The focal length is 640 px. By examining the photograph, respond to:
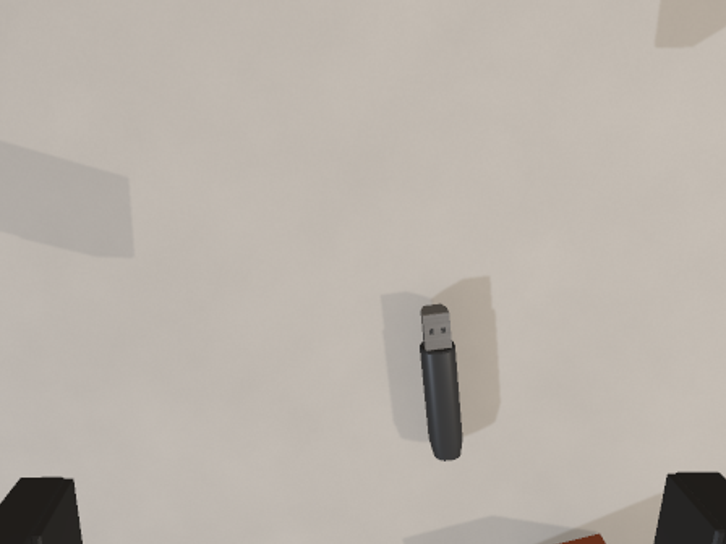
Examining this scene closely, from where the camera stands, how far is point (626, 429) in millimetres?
220

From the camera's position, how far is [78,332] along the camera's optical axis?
0.648 feet

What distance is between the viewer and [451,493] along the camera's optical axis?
0.225m

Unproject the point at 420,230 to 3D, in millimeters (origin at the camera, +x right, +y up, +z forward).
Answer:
(17, 12, 193)

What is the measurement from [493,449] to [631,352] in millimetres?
55

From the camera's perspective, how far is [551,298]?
203mm

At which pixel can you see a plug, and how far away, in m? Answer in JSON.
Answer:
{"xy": [441, 382], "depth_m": 0.198}

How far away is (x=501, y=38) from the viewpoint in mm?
176

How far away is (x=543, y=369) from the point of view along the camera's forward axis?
21.1cm

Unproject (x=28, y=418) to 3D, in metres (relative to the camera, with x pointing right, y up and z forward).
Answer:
(-0.112, -0.049, 0.207)

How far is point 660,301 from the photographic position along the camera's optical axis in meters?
0.205

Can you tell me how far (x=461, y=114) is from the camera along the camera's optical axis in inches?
7.18
